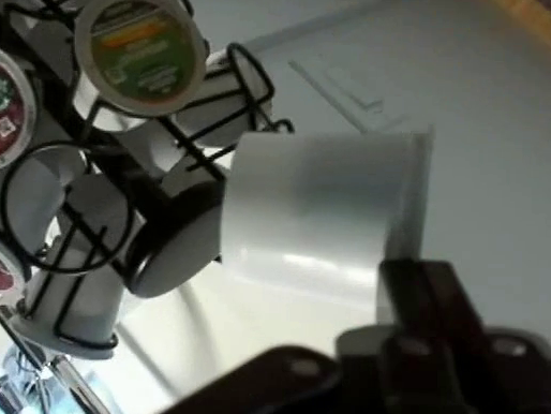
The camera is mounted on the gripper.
What does the white pod at 318,208 measure across, in cm? Just the number.
Answer: 4.7
What distance separates the white pod at 318,208 from the camera, in cm? Just the number.
Answer: 17.5
